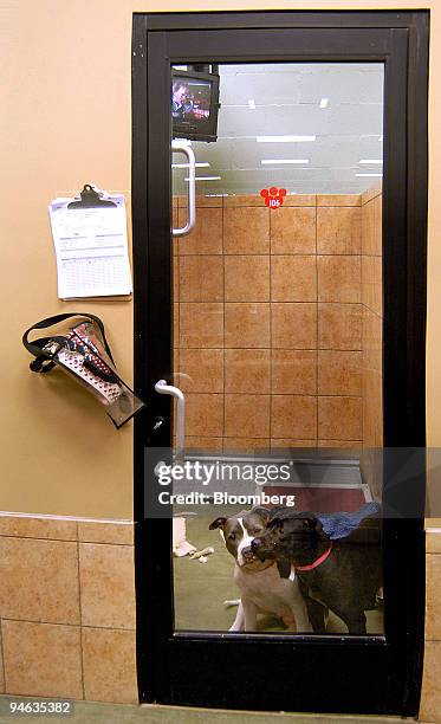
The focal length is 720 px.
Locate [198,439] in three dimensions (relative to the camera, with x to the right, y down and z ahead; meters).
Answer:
(-0.07, 0.24, 2.26)

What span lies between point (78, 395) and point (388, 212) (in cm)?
112

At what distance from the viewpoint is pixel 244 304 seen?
7.32 ft

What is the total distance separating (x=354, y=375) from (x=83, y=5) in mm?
1413

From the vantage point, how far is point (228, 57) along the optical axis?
2.17m

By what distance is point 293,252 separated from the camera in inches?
86.0

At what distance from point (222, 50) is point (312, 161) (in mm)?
437

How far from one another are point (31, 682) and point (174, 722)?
1.62 feet

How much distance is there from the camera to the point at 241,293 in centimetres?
223

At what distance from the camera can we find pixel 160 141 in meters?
2.20

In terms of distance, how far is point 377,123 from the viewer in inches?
84.9

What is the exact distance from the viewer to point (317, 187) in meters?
2.14

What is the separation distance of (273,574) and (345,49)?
5.36ft

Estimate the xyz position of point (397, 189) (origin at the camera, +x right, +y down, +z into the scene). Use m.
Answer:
(0.54, -0.52, 2.16)

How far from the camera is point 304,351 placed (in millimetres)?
2223

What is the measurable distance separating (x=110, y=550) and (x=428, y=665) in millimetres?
1059

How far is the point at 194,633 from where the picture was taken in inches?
91.3

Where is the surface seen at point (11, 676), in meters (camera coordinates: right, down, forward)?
(-0.69, 1.04, 2.36)
